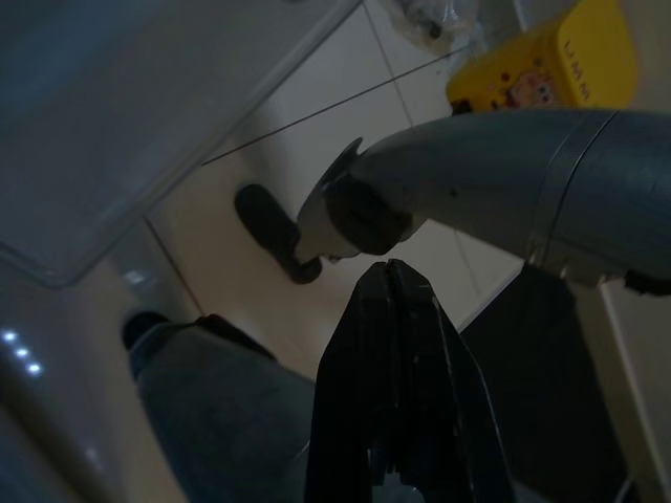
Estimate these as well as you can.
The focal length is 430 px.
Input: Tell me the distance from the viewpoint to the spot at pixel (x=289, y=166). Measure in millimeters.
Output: about 676mm
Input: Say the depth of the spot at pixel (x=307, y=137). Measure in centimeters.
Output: about 68.7cm
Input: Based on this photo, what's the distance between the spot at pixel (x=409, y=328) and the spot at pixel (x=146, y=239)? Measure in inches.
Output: about 22.1in
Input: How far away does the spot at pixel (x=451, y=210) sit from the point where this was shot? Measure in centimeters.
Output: about 25.5cm
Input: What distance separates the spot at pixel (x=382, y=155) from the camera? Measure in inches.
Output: about 11.9in
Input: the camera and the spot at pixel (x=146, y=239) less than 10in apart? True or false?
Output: false
